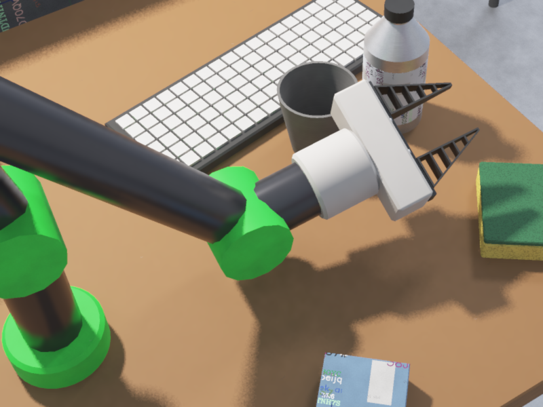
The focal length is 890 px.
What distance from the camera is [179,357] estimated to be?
2.695 feet

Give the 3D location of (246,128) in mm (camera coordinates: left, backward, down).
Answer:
(27, -981, -83)

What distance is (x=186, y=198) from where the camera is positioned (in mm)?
726

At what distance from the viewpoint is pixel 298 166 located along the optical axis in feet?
2.656

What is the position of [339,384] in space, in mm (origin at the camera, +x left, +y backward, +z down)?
(-58, -763, 155)

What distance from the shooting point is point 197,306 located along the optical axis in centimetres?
85.6

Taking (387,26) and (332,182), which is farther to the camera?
(387,26)

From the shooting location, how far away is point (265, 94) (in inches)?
40.07

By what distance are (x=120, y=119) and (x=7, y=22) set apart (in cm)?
28.9

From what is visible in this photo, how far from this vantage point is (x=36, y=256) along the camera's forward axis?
0.677 meters

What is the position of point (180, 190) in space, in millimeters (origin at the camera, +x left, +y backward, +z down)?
(74, -720, -10)

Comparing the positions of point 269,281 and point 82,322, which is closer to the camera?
point 82,322

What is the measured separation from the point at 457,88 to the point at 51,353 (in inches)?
21.40

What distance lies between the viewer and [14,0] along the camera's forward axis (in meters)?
1.159

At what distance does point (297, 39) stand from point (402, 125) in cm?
18.6

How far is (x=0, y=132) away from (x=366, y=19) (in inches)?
23.78

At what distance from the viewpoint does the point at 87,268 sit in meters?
0.891

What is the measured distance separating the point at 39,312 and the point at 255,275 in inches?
7.74

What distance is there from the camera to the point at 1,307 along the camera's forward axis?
86.7 cm

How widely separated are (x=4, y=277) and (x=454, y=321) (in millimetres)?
408

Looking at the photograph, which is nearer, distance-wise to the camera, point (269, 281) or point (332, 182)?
point (332, 182)
